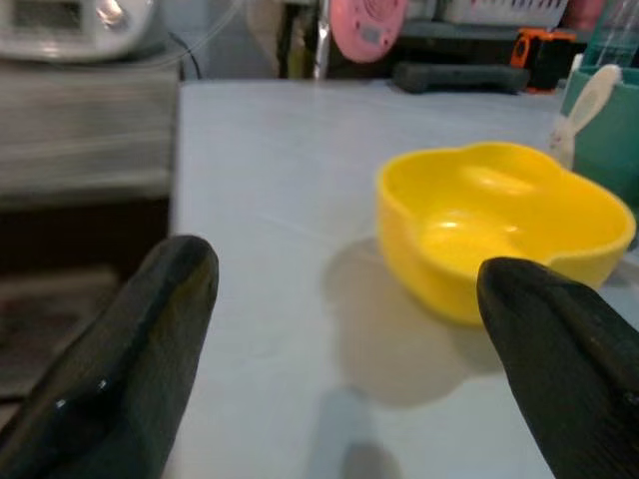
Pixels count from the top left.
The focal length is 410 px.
* **the point at column 431, row 362 camera distance:** 17.5 centimetres
* **depth reading for the point at column 315, row 217:** 27.7 centimetres
* **the point at column 443, row 435 depth from viewpoint:** 14.8 centimetres
